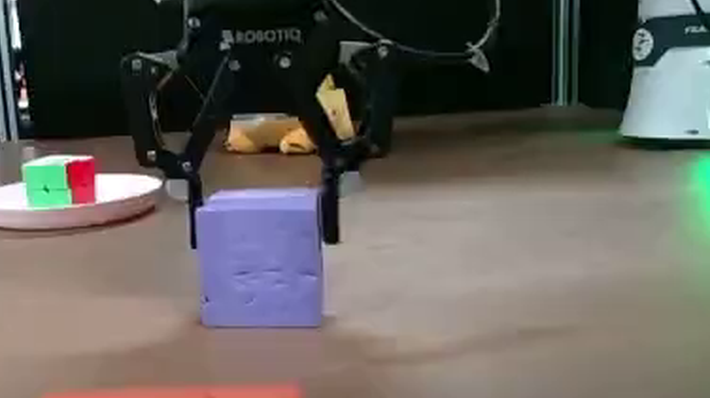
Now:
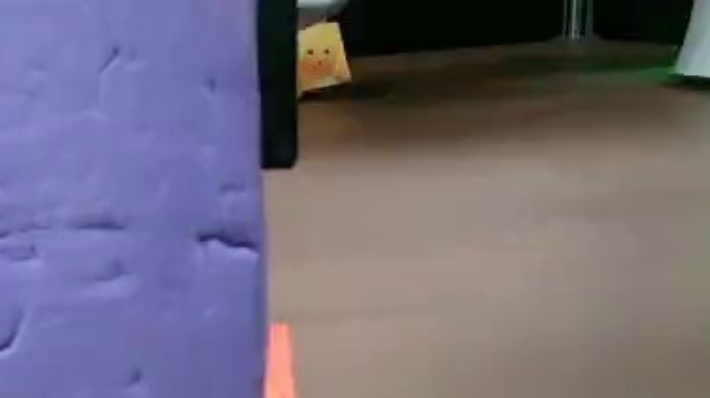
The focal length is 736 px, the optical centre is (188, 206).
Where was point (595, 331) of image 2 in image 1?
[477, 277]
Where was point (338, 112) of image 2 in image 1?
hidden
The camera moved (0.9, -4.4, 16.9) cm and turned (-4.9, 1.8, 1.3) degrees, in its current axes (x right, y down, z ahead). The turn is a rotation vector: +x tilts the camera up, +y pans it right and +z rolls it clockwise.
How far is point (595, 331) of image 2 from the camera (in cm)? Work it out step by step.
Match in image 1: (477, 277)
Lens distortion: small
With the camera's turn undone = (477, 277) rotated by (4.9, -1.8, -1.3) degrees = (450, 207)
Parallax in x = 450 − 595 = -145 px
Pixels from centre = 450 − 188 = 262 px
Depth = (focal length × move right − pixels from centre × move ahead) ÷ parallax = (736 × 0.9 − 262 × 16.9) ÷ (-145) = (662.4 − 4427.8) ÷ (-145) = -3765.4 ÷ (-145) = 26.0 cm
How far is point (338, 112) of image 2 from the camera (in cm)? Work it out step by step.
Match in image 1: hidden, so can't triangulate
Estimated depth ≈ 76.5 cm
